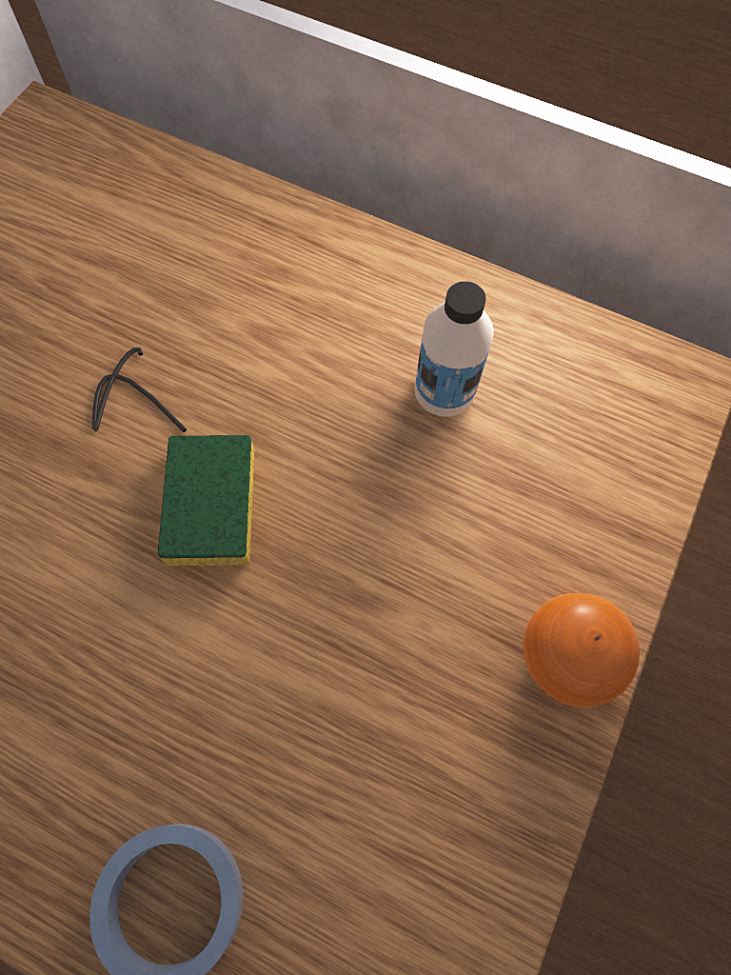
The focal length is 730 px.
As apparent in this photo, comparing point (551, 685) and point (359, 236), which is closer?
point (551, 685)

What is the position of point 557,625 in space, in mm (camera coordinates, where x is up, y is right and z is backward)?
(-98, 137, -524)

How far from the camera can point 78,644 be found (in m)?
0.582

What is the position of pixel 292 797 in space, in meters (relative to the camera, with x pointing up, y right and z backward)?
(-0.229, -0.054, -0.542)

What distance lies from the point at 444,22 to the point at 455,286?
1942 millimetres

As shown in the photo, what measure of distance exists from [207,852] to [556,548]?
0.355 m

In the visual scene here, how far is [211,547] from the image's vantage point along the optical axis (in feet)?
1.921

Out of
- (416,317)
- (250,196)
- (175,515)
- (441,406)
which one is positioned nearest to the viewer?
(175,515)

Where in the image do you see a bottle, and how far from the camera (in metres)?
(453,350), 0.575 metres

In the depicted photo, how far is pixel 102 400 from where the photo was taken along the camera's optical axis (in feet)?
2.173

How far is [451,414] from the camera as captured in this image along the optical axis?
2.179 ft

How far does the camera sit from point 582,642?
51.3 cm

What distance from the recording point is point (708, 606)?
1447mm

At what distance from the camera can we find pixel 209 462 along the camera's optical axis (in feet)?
2.016

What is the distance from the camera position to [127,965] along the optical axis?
479 millimetres

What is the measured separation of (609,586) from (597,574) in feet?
0.046

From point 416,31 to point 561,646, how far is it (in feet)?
6.882

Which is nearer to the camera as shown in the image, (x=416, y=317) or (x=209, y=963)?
(x=209, y=963)
